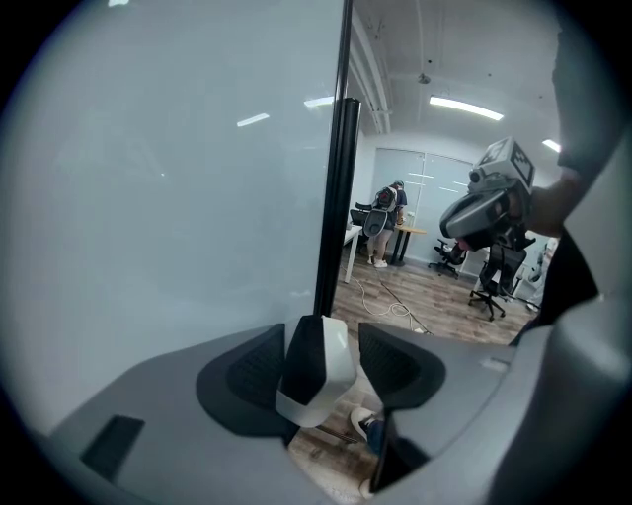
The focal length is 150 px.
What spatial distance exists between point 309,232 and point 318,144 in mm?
72

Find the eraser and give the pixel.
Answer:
[318,372]

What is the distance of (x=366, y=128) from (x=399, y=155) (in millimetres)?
942

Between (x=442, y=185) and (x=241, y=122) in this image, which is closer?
(x=241, y=122)

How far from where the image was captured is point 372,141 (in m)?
2.736

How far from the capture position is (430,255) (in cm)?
288.7

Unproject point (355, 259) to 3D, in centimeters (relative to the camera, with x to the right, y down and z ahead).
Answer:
(68.2, 14.8, 267.0)

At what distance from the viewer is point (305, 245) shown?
128 millimetres

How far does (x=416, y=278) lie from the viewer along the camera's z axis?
225.0cm

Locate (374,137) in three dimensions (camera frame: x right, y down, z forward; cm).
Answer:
(125.7, -252.6, 269.1)

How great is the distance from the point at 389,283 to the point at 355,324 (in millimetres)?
1053

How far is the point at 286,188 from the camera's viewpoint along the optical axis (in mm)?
88

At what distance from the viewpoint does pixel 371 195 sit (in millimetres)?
3104

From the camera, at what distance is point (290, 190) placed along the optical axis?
9.2cm

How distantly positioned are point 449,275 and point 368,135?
3450 millimetres

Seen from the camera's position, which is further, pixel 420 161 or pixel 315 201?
pixel 420 161

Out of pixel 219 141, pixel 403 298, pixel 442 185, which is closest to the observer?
pixel 219 141

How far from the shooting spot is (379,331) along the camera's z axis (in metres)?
0.087
